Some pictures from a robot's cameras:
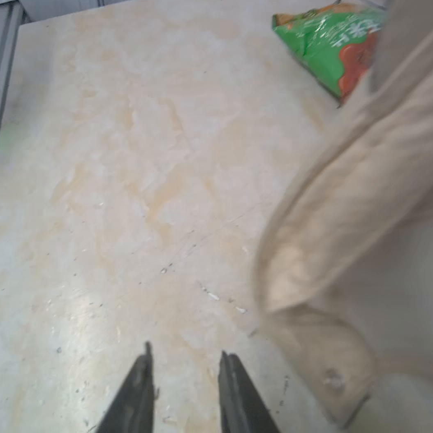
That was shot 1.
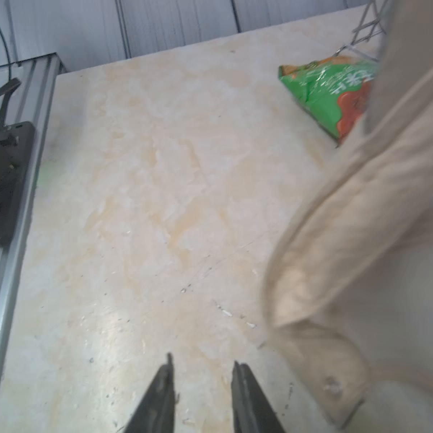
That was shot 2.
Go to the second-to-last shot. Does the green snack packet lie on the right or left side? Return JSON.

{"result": "right"}

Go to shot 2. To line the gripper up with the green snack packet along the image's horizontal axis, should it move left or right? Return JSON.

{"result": "right"}

